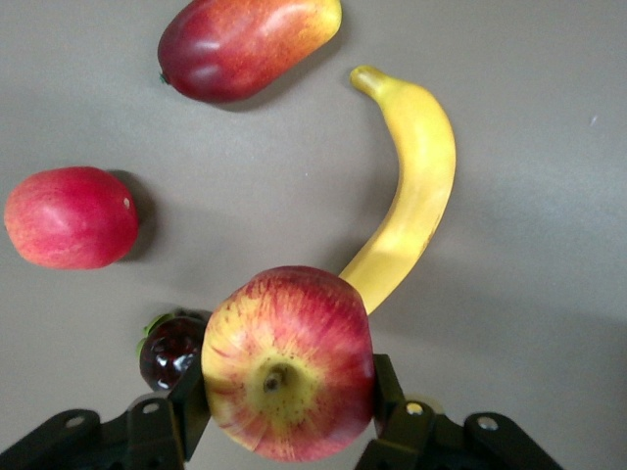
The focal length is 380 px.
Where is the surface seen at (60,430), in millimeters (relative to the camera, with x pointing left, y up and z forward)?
(68, -51, 100)

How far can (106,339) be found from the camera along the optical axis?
32.9cm

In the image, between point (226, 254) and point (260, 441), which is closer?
point (260, 441)

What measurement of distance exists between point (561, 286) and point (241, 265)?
25.3cm

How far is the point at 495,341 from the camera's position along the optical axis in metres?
0.307

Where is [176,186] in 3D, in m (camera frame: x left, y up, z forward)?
(0.110, 0.042, 0.299)

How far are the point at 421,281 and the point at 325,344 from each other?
0.626ft

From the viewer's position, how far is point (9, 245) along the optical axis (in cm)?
31.7

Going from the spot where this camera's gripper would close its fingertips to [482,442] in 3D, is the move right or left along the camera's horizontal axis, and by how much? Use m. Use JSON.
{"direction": "right", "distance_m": 0.053}

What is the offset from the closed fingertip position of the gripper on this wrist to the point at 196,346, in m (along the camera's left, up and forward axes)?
(0.078, -0.016, 0.114)

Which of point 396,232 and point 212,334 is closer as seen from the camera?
point 212,334

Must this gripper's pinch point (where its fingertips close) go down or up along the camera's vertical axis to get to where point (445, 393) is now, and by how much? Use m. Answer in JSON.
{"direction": "down", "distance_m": 0.068}

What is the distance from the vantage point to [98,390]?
33.9cm

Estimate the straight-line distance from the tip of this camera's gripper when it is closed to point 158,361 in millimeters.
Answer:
152

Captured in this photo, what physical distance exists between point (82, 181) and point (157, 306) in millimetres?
120

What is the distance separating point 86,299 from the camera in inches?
12.71

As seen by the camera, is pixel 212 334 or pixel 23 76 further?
pixel 23 76

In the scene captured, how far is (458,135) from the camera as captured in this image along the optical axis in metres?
0.279

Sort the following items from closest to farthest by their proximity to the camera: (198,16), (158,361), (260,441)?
(260,441)
(198,16)
(158,361)

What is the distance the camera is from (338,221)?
297mm

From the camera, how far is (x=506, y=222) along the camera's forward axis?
28.8cm

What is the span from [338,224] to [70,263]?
190 mm

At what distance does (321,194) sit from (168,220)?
0.125 metres

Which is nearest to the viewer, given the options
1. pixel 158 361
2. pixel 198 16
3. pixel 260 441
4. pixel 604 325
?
pixel 260 441

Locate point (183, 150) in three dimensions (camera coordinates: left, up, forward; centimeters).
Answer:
(10.3, 6.9, 29.3)

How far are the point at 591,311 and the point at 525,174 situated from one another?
12.3cm

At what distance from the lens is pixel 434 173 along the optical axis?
248 millimetres
